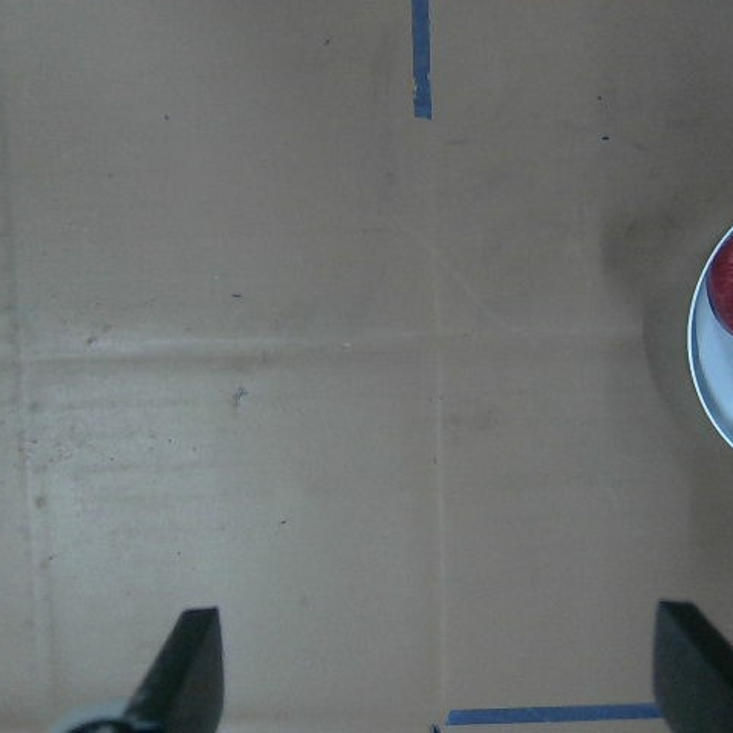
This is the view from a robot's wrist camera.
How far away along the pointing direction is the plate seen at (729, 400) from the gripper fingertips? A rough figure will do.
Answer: Approximately 27 cm.
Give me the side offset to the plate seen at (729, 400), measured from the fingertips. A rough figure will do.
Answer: Right 20 cm.
